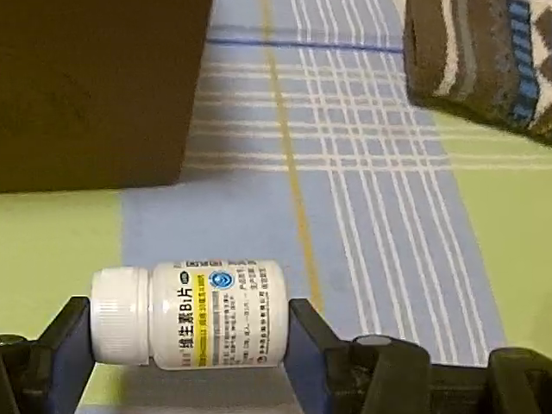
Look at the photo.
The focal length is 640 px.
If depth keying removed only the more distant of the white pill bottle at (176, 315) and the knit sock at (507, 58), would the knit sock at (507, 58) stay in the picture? no
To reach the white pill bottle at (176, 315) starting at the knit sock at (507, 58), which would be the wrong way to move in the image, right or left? right
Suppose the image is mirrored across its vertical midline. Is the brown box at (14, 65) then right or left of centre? right
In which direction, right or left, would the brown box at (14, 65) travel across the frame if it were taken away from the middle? left
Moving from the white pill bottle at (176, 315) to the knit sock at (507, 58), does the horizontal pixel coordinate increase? yes
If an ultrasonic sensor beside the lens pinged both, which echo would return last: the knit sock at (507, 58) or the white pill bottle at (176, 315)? the knit sock
